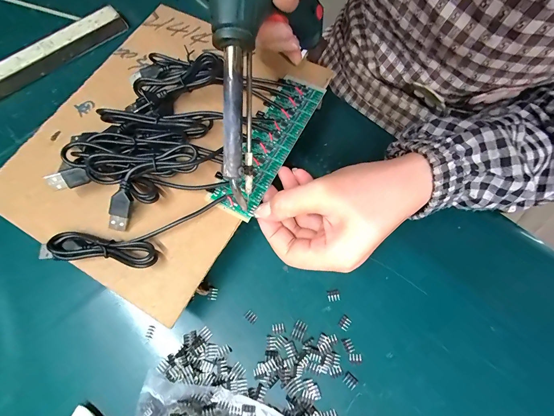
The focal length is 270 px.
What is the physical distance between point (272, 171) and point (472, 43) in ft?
0.581

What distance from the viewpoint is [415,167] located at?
0.178 metres

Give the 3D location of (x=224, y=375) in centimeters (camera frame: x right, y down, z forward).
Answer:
(-4.0, 12.7, 20.7)

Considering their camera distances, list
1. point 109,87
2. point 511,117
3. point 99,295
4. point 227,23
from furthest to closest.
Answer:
point 109,87 > point 99,295 > point 511,117 > point 227,23

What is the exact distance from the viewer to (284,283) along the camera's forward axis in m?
0.231

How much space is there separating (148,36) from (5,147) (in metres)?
0.190

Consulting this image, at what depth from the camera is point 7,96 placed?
0.310 metres

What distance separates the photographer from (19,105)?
311 millimetres

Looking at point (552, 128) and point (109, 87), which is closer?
point (552, 128)

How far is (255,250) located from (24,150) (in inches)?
8.71

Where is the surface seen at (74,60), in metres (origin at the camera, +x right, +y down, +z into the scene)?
(-0.240, -0.174, 0.324)

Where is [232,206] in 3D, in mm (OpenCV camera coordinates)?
(-35, -1, 217)

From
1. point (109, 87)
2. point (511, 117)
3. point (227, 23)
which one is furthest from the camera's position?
point (109, 87)

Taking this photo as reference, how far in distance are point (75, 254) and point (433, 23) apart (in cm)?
32.3

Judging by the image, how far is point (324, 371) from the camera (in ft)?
0.676

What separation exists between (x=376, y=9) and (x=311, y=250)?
0.233 meters

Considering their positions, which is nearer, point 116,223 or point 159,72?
point 116,223

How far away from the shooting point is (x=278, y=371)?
0.207 meters

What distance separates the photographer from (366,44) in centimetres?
30.7

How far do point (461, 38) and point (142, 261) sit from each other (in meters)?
0.288

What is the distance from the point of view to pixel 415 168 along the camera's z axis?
0.178m

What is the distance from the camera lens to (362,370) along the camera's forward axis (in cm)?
20.7

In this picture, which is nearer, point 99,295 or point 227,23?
point 227,23
